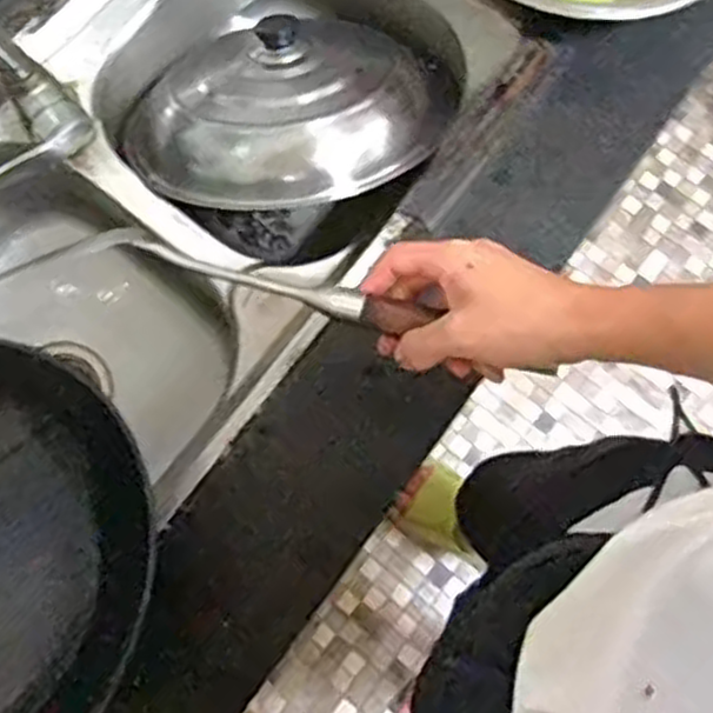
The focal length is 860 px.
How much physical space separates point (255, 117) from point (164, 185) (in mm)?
106

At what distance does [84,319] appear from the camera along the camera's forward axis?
88.2cm

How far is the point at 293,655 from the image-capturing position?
138.2 centimetres

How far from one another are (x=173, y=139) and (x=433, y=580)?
0.890 meters

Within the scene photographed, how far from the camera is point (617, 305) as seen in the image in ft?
1.436

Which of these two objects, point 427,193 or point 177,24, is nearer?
point 427,193

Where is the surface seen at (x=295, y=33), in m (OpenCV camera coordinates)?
(-0.056, -0.299, 0.752)

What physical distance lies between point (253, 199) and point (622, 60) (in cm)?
35.8

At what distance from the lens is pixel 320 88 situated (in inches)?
30.01

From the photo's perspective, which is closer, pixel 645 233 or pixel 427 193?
pixel 427 193

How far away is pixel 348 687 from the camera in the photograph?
1.383 meters

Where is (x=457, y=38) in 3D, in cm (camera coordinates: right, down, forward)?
(9.7, -30.3, 77.7)

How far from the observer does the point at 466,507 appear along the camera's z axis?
81.5 centimetres

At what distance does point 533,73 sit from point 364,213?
0.671 ft

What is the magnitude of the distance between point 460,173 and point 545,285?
284 mm

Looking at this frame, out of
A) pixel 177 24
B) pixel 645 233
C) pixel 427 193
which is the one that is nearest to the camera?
pixel 427 193

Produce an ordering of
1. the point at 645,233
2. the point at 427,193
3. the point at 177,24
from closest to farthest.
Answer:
the point at 427,193 < the point at 177,24 < the point at 645,233

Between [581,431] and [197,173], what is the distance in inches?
35.17

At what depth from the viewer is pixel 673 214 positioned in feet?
4.886

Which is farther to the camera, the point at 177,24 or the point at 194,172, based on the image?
the point at 177,24

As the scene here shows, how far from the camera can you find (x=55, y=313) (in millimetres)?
870

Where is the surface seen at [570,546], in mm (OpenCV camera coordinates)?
(127, 107, 551)

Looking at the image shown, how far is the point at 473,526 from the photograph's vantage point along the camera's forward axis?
31.97 inches
